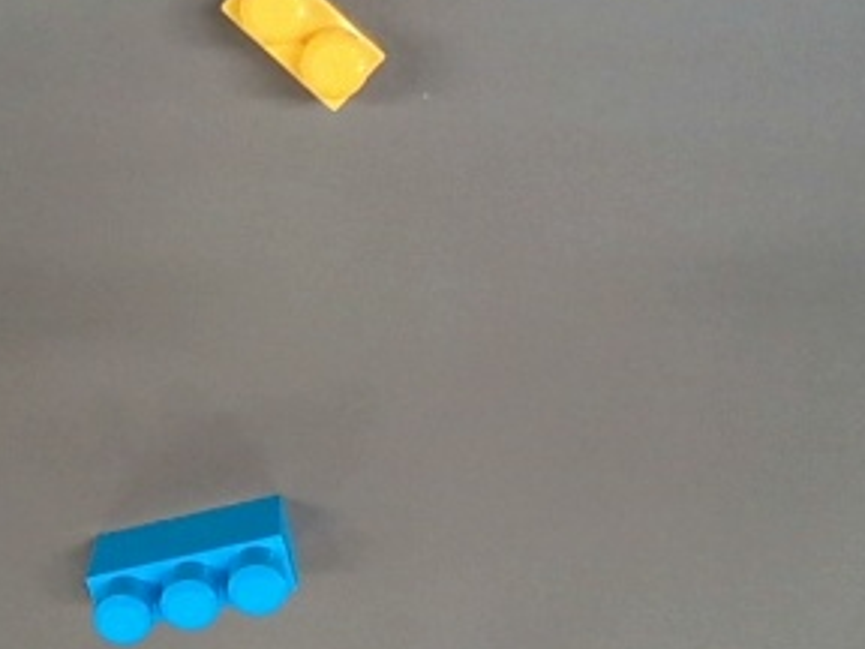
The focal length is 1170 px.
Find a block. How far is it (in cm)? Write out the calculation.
Pixel: (175, 572)
Edge pixels: (92, 594), (294, 550)
Apparent span = sqrt((294 - 92)^2 + (594 - 550)^2) = 207 px
True span: about 9.5 cm
Distance from the camera = focal length * true span / apparent span = 1170 * 9.5 / 207 = 53.7 cm
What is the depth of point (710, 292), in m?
0.54
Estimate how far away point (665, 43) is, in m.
0.50
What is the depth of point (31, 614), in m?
0.59
